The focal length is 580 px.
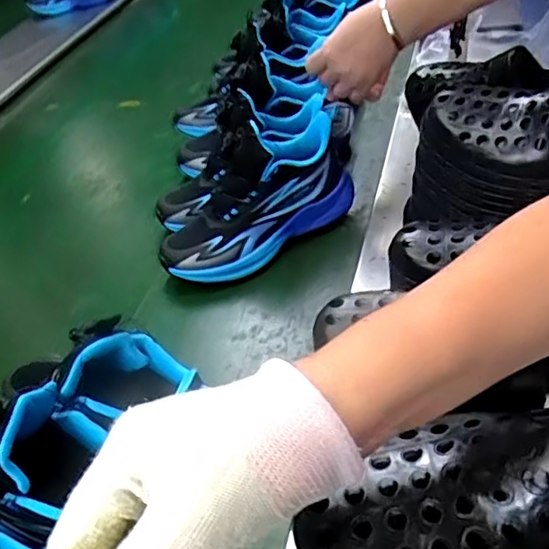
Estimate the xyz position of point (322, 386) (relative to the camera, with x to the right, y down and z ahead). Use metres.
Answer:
(0.017, 0.041, 0.212)

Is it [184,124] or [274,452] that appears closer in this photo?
[274,452]

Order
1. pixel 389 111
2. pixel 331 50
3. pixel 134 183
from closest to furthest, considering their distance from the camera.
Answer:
pixel 331 50, pixel 389 111, pixel 134 183

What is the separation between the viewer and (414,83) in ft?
2.042

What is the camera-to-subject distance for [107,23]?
4.862ft

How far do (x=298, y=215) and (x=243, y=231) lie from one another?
6.7 centimetres

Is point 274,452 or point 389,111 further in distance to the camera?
point 389,111

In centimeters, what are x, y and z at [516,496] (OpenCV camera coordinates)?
(10.3, 9.4, 24.8)

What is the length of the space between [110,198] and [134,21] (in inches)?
28.11

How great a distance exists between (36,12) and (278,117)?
3.833 ft

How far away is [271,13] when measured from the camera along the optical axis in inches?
37.17

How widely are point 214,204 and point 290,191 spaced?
88 mm

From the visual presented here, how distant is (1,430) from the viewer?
39.3cm

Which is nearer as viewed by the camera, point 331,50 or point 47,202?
point 331,50

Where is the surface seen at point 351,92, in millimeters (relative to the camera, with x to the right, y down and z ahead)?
(88, -206, 662)

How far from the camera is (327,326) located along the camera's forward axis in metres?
0.426

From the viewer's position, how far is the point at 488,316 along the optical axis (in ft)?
0.780

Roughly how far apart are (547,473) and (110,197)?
94.0cm

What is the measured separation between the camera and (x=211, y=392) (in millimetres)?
229

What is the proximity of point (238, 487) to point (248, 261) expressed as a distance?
479mm

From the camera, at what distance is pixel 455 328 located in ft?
0.760

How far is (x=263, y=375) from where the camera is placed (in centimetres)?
22.5

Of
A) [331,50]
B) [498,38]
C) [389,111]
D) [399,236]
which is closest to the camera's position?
[399,236]
